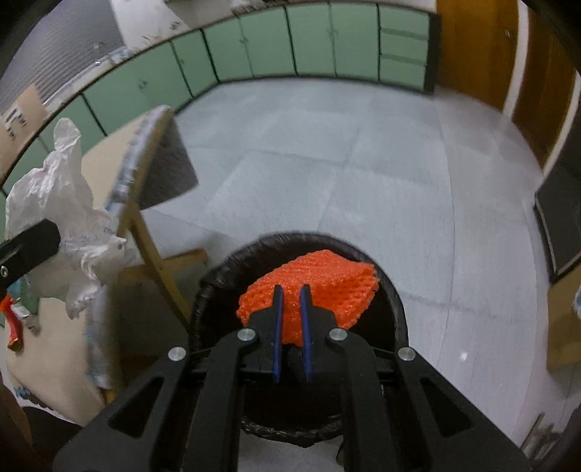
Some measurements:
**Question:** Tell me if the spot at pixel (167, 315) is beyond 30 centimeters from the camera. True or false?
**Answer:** True

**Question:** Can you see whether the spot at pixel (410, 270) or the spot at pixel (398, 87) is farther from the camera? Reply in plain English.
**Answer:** Between the spot at pixel (410, 270) and the spot at pixel (398, 87), the greater distance from the camera belongs to the spot at pixel (398, 87).

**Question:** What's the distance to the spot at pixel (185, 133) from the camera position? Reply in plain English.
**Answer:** The camera is separated from the spot at pixel (185, 133) by 135 centimeters.

